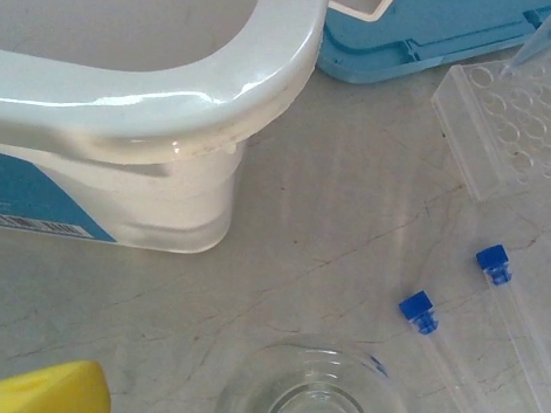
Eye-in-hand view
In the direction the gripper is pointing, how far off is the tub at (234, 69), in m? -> About 0.014 m.
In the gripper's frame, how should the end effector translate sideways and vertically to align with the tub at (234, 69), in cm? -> 1.8 cm left, 6.0 cm up.
